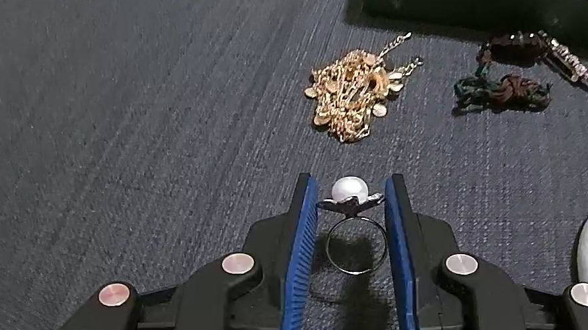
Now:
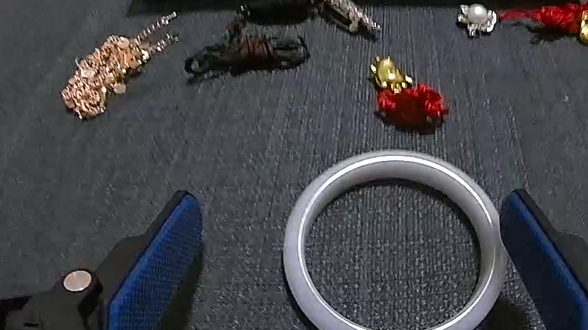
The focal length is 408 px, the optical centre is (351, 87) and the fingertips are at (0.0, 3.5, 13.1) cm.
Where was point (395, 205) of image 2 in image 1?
out of view
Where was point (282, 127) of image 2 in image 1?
[547, 166]
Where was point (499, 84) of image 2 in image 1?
out of view
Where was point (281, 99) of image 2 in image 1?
[539, 140]
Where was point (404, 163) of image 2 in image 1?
out of view
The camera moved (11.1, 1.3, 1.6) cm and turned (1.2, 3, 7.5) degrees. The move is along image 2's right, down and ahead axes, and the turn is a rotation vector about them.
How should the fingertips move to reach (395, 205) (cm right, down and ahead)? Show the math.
In image 1: out of view, so can't triangulate
Depth by eye ~ 13.3 cm
Right of the camera ~ 1.5 cm
Down from the camera ~ 4.0 cm
Offset = (right, down, depth) - fingertips = (1.5, 4.0, 13.3) - (0.0, 3.5, 13.1) = (1.5, 0.5, 0.2) cm
Between the fingers? yes
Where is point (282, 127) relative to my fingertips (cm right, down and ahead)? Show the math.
In image 1: (547, 166)
Lens distortion: too large to triangulate
Depth by eye ~ 15.5 cm
Right of the camera = (x - centre x) * depth / focal length = (282 - 351) * 15.5 / 408 = -2.6 cm
Down from the camera = (y - centre y) * depth / focal length = (127 - 87) * 15.5 / 408 = 1.5 cm
Offset = (right, down, depth) - fingertips = (-2.6, 1.5, 15.5) - (0.0, 3.5, 13.1) = (-2.6, -2.0, 2.4) cm
Between the fingers? no
